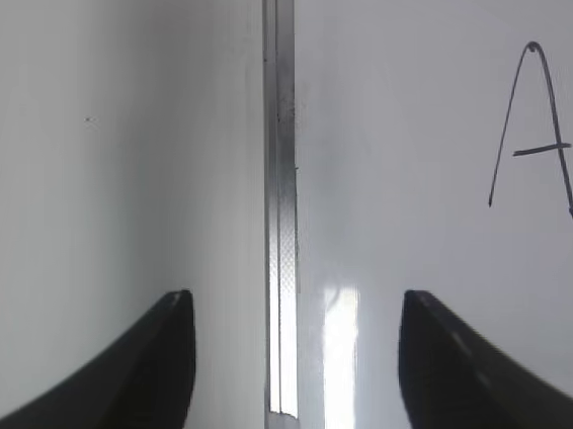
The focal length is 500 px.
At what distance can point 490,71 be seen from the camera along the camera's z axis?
12.58 inches

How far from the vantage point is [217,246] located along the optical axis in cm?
31.7

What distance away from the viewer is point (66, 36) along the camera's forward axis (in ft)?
1.022

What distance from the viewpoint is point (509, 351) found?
0.325m

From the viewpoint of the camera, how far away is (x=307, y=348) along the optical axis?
1.051 feet

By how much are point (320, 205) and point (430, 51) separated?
0.122m

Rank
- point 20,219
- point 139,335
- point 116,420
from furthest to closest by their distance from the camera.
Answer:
1. point 20,219
2. point 139,335
3. point 116,420

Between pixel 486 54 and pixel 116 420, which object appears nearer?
pixel 116 420

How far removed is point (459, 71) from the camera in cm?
31.9

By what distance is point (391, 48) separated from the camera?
1.041 feet

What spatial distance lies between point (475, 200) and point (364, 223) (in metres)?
0.072

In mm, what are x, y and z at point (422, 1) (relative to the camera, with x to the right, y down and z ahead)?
(87, -136, 317)

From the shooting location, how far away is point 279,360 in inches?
12.62

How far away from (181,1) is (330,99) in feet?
0.372

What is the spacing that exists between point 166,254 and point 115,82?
0.114m

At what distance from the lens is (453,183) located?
12.61 inches

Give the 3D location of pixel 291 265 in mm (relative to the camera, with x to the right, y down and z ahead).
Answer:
(3, 33, 318)

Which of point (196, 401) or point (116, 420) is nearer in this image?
point (116, 420)

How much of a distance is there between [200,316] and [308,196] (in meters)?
0.102

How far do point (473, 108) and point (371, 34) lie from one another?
0.081 meters

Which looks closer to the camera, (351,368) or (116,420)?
(116,420)

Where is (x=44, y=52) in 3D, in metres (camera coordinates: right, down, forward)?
(-0.153, -0.103, 0.311)

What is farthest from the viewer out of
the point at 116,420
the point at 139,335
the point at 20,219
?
the point at 20,219
